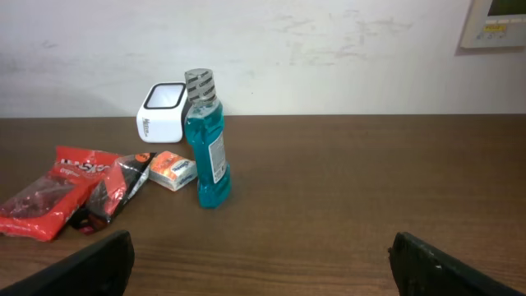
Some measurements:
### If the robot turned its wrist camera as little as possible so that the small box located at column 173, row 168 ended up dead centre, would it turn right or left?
left

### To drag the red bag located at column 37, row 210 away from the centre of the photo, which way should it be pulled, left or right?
left

